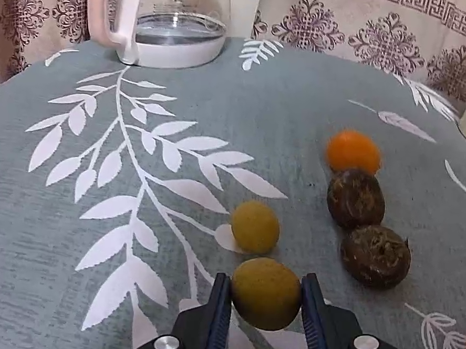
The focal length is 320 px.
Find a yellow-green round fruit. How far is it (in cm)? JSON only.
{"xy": [265, 289], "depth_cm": 11.2}
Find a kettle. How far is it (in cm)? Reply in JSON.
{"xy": [172, 12], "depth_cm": 33.0}
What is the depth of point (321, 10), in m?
0.490
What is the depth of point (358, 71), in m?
0.457
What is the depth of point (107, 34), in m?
0.287
